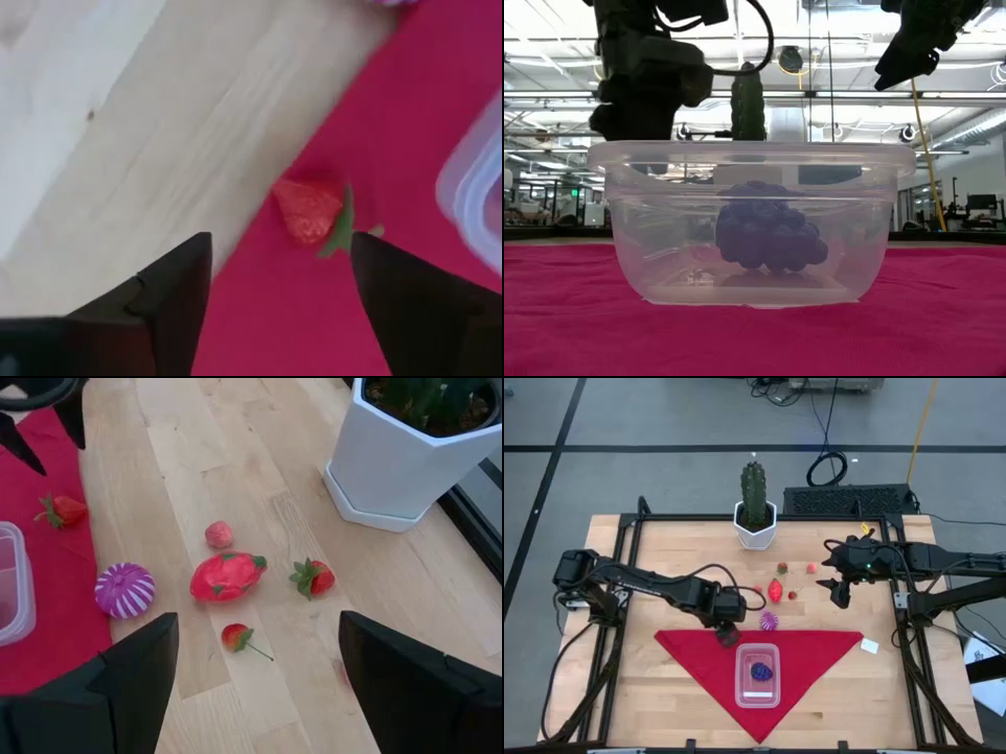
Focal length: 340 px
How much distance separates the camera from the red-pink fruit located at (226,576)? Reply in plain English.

The estimated depth of the red-pink fruit located at (226,576) from the camera is 31.3 centimeters.

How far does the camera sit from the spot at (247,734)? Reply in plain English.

The photo places the spot at (247,734) at a depth of 29.0 centimeters.

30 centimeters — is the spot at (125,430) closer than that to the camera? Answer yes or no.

no

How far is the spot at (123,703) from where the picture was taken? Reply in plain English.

Seen from the camera, the spot at (123,703) lies at a depth of 6.2 centimeters.

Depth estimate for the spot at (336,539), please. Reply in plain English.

From the viewpoint of this photo, the spot at (336,539) is 38.7 centimeters away.

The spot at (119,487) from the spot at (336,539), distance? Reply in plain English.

The spot at (336,539) lies at a distance from the spot at (119,487) of about 26.5 centimeters.

